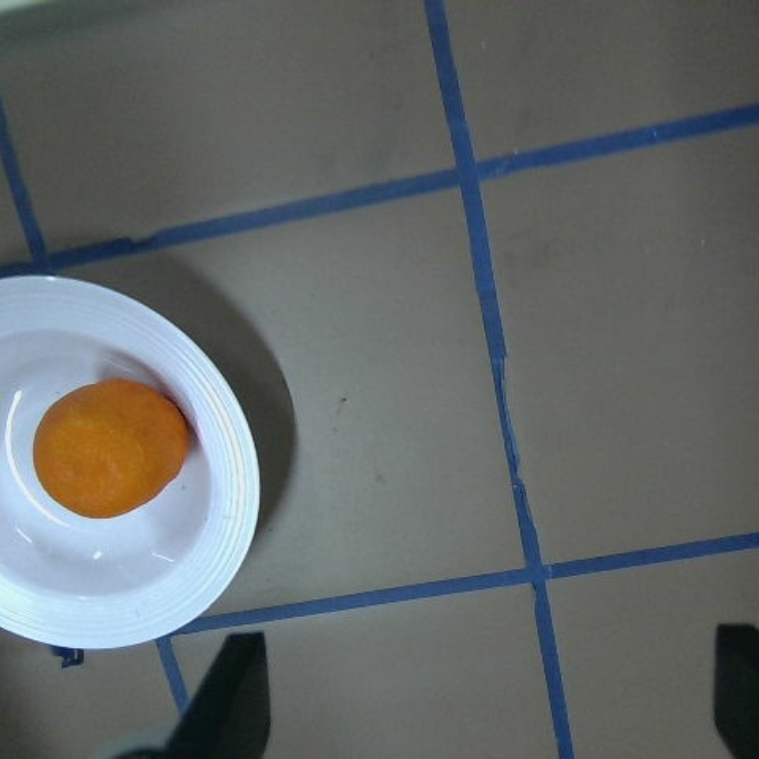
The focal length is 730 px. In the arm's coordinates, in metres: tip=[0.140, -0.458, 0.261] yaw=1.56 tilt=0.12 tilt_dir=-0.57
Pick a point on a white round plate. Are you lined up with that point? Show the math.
White round plate: at (54, 576)
Where the gripper would land: (483, 389)
Error right in the picture ≈ -0.262 m
Error up in the picture ≈ -0.112 m
Picture right, in the arm's axes = (cos(yaw), sin(yaw)) = (cos(1.56), sin(1.56)) = (0.011, 1.000)
Picture up, in the arm's axes = (-sin(yaw), cos(yaw)) = (-1.000, 0.011)
Move = error right × picture right + error up × picture up = -0.262 × (0.011, 1.000) + (-0.112) × (-1.000, 0.011) = (0.109, -0.263) m
Target = tip + move = (0.140, -0.458) + (0.109, -0.263) = (0.249, -0.721) m
Length of the move = √(0.109² + (-0.263)²) = 0.285 m
Lined up (within 0.02 m)? 0.285 ≥ 0.02, so no
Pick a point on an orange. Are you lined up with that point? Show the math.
Orange: at (114, 438)
Where the gripper would land: (483, 389)
Error right in the picture ≈ -0.186 m
Error up in the picture ≈ -0.009 m
Picture right, in the arm's axes = (cos(yaw), sin(yaw)) = (cos(1.56), sin(1.56)) = (0.011, 1.000)
Picture up, in the arm's axes = (-sin(yaw), cos(yaw)) = (-1.000, 0.011)
Move = error right × picture right + error up × picture up = -0.186 × (0.011, 1.000) + (-0.009) × (-1.000, 0.011) = (0.007, -0.186) m
Target = tip + move = (0.140, -0.458) + (0.007, -0.186) = (0.147, -0.644) m
Length of the move = √(0.007² + (-0.186)²) = 0.186 m
Lined up (within 0.02 m)? 0.186 ≥ 0.02, so no
